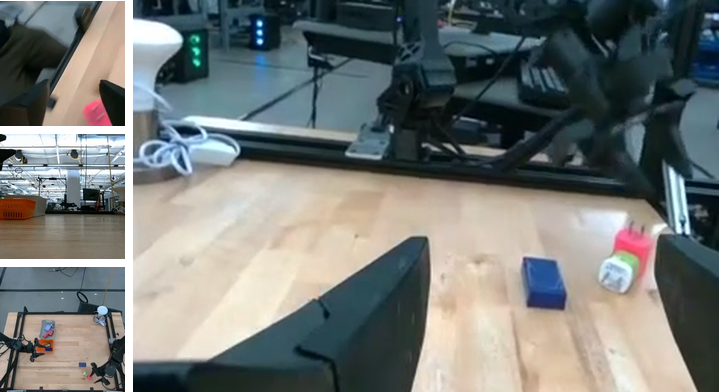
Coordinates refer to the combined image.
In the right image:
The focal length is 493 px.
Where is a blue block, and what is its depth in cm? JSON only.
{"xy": [541, 281], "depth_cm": 44.2}
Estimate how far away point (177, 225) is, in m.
0.48
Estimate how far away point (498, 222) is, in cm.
58.9
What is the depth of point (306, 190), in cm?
60.3
